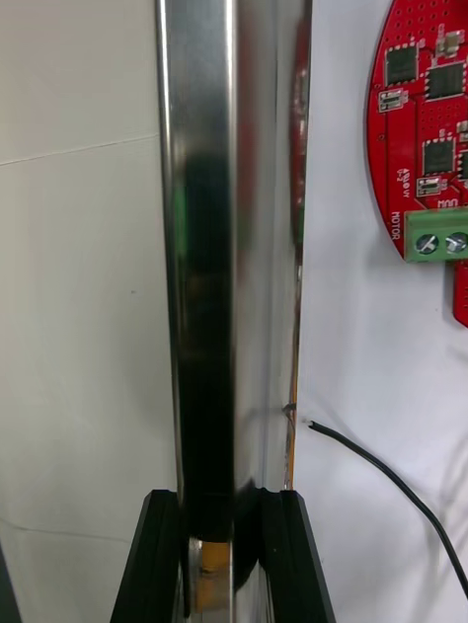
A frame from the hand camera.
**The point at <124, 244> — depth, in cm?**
10.0 centimeters, roughly.

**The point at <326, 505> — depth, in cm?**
11.8 centimeters, roughly.

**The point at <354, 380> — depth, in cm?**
10.5 centimeters, roughly.

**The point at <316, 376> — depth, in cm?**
10.6 centimeters, roughly.

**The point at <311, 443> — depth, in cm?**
11.2 centimeters, roughly.

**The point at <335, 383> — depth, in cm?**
10.6 centimeters, roughly.

